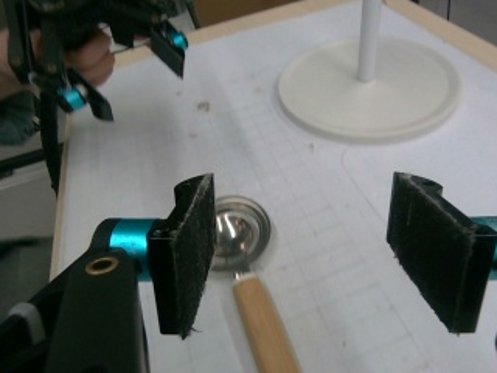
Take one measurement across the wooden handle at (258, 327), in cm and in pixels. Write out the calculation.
True size ≈ 2.3 cm
Endpoints: (246, 332), (280, 320)
Size in pixels = √((280 - 246)² + (332 - 320)²) = 36 px
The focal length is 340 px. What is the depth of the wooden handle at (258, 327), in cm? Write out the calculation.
Distance from the camera = focal length · true size / size in pixels = 340 · 2.3 / 36 = 21.7 cm
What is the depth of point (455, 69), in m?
0.386
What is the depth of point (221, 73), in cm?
47.0
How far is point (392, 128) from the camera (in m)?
0.336
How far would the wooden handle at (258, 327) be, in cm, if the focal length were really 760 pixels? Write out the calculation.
Distance from the camera = focal length · true size / size in pixels = 760 · 2.3 / 36 = 48.6 cm
